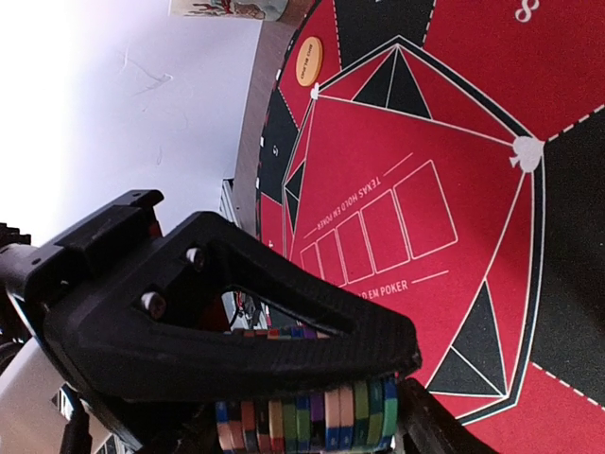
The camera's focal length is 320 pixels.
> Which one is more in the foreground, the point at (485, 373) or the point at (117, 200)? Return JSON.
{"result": "point at (117, 200)"}
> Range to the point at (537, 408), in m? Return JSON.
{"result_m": 0.099}
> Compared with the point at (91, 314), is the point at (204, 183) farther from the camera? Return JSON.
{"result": true}
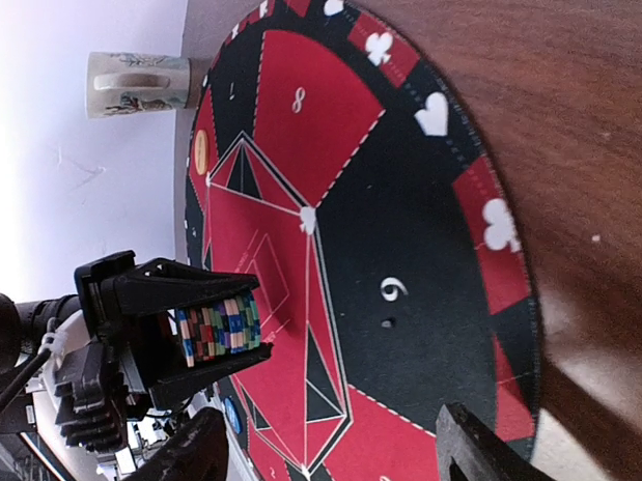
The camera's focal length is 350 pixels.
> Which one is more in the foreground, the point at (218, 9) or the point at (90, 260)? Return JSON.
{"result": "point at (218, 9)"}
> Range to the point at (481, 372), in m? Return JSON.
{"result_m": 0.102}
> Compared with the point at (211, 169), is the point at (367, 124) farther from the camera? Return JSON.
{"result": false}
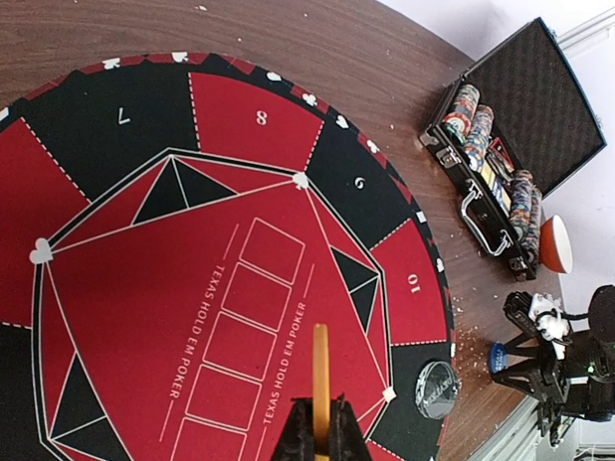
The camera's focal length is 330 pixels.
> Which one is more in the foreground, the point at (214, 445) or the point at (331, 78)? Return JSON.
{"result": "point at (214, 445)"}
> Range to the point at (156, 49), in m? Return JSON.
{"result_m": 0.238}
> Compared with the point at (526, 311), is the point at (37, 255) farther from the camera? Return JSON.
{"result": false}
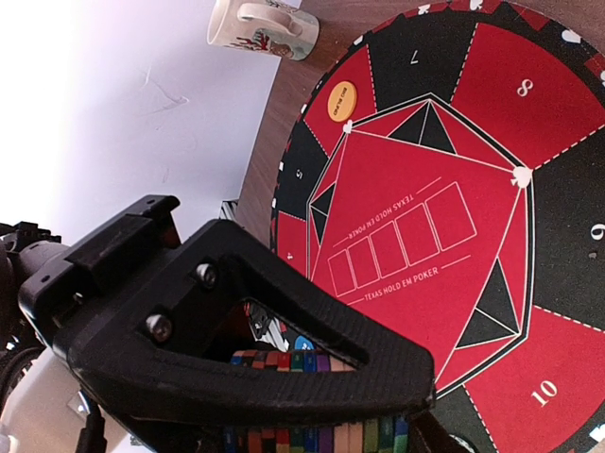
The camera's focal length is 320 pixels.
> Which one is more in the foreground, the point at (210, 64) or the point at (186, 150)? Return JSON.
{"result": "point at (210, 64)"}
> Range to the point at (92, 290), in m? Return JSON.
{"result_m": 0.071}
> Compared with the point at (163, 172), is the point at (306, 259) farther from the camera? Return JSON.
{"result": false}
